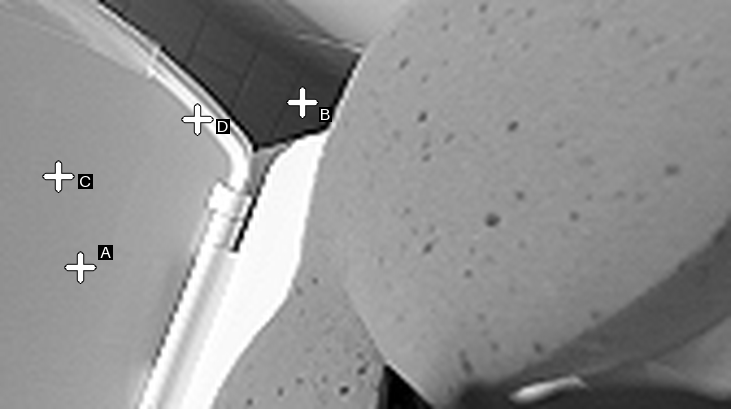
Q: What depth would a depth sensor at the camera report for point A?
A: 25.0 centimetres
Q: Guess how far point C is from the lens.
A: 23.3 centimetres
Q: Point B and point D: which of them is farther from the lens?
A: point B
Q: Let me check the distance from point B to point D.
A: 39.1 centimetres
